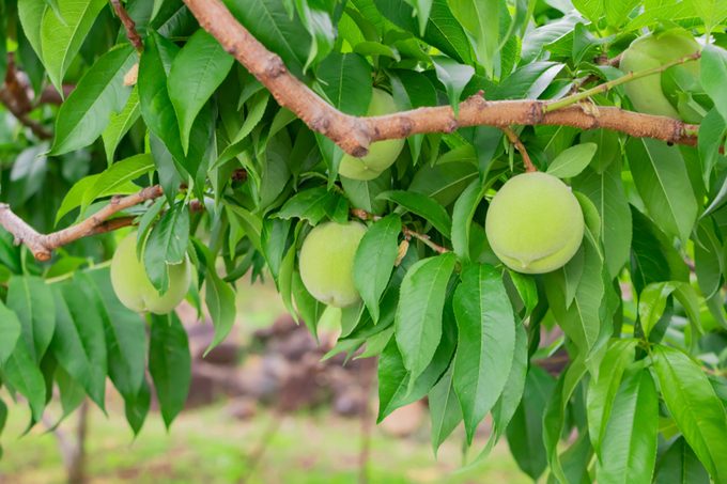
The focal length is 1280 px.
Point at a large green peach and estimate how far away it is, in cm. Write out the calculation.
Position in the image: (535, 223)
Edge pixels: (531, 173), (537, 272)
Span in the image = √((537 − 531)² + (272 − 173)²) = 99 px
Actual span ≈ 6.2 cm
Depth = focal length × actual span ÷ span in the image = 1280 × 6.2 ÷ 99 = 80.2 cm
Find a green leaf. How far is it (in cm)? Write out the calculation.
Position in the image: (482, 343)
Edge pixels: (469, 441), (484, 264)
Span in the image = √((484 − 469)² + (441 − 264)²) = 178 px
Actual span ≈ 10.9 cm
Depth = focal length × actual span ÷ span in the image = 1280 × 10.9 ÷ 178 = 78.4 cm
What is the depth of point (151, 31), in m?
0.793
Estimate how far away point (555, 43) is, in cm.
88.9
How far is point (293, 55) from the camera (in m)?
0.725
